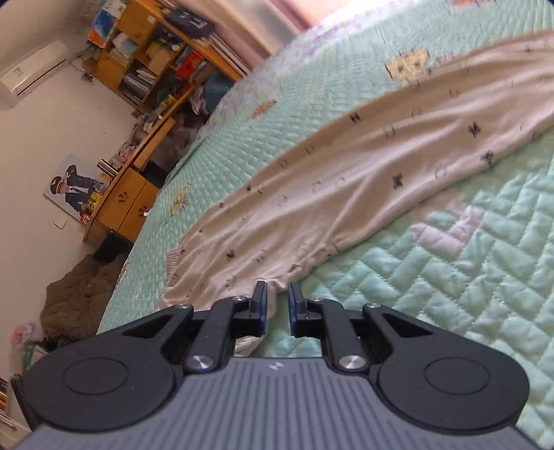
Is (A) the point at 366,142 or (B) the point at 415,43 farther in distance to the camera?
(B) the point at 415,43

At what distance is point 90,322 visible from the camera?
97.0 cm

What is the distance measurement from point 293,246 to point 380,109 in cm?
17.6

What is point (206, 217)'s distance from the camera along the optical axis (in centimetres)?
41.3

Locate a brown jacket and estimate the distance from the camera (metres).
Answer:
(80, 297), 1.144 metres

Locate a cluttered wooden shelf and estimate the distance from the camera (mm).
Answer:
[149, 52], 1762 mm

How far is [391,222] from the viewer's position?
6.86 inches

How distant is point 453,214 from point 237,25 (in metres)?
2.289

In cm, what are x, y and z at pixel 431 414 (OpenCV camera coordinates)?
(3.0, 3.7, 3.3)

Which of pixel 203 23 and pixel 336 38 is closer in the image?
pixel 336 38

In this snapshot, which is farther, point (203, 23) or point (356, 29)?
point (203, 23)

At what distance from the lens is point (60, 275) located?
1.318m

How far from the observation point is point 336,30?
0.684 metres

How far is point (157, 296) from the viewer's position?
41.1 centimetres

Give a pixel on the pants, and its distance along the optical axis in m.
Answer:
(346, 180), 0.224 m

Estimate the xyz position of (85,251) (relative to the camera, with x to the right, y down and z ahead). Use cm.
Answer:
(-142.6, 19.3, 153.1)

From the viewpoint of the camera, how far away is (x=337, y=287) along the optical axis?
17.6cm

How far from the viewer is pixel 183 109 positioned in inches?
82.65

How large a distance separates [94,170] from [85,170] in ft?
0.259

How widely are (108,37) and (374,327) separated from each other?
9.051ft
